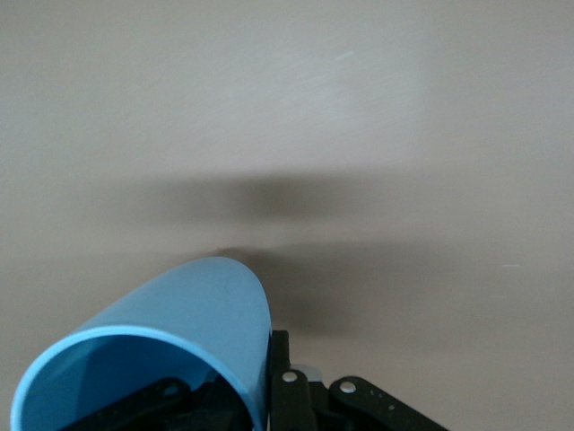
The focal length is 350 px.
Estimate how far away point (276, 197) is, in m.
0.214
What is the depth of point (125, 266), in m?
0.223
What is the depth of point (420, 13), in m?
0.191
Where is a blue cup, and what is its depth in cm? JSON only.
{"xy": [194, 325], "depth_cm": 10.9}
